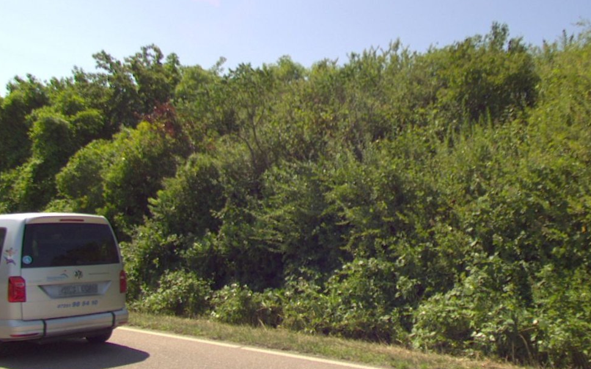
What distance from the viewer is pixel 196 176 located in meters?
15.2

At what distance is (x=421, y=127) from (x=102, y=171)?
1071 centimetres

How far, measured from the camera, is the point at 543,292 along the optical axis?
8.85m

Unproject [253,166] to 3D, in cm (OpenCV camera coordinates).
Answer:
(-101, -42, 1509)

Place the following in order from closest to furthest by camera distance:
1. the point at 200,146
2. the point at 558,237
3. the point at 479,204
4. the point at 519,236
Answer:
the point at 558,237
the point at 519,236
the point at 479,204
the point at 200,146

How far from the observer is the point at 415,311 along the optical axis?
9.14 meters

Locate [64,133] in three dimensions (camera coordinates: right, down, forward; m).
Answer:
(-9.41, -2.00, 25.32)

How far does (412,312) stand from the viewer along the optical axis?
8.97m

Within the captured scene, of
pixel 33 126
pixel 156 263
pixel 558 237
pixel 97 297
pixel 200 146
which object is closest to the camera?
pixel 97 297

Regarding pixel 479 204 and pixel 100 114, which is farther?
pixel 100 114

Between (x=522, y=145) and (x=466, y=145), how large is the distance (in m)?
1.03

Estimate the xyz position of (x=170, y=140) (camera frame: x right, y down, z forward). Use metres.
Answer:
(-3.41, -1.14, 16.85)

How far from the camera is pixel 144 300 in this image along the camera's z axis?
636 centimetres

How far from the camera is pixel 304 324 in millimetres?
10451

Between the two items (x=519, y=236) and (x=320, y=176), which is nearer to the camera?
(x=519, y=236)

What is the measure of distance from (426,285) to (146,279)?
5443 millimetres

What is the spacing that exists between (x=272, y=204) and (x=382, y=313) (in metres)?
4.11

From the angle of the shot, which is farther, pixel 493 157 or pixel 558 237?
pixel 493 157

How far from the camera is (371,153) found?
12215 millimetres

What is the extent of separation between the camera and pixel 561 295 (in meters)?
8.22

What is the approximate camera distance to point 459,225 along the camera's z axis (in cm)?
1056

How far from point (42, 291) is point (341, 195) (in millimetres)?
6604

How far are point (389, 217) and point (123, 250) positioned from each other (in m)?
6.07
